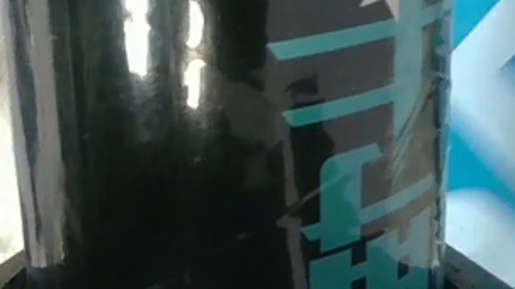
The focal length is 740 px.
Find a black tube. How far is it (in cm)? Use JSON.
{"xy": [230, 16], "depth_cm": 7.9}
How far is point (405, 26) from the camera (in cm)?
8.6
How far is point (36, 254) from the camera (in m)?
0.10
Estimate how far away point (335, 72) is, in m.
0.08
